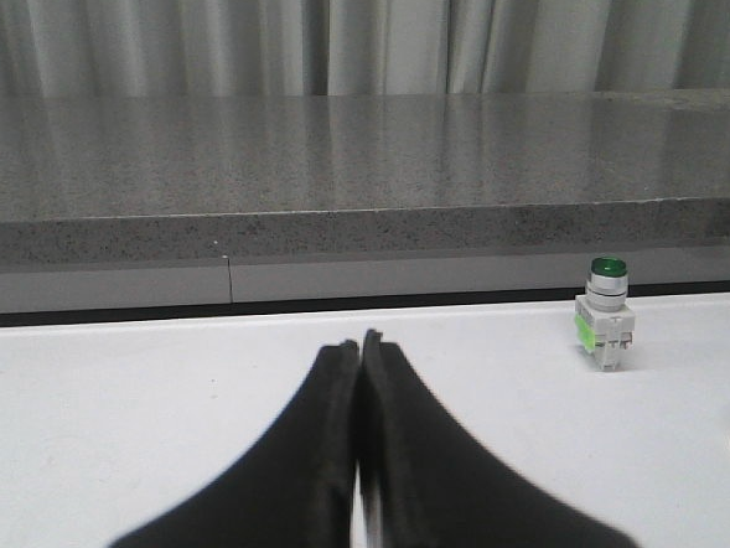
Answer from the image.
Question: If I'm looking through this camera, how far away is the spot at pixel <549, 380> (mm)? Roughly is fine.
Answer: Close to 453 mm.

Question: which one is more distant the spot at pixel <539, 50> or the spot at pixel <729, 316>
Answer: The spot at pixel <539, 50>, it's more distant.

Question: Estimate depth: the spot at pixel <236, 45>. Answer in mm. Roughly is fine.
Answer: The depth is 1041 mm.

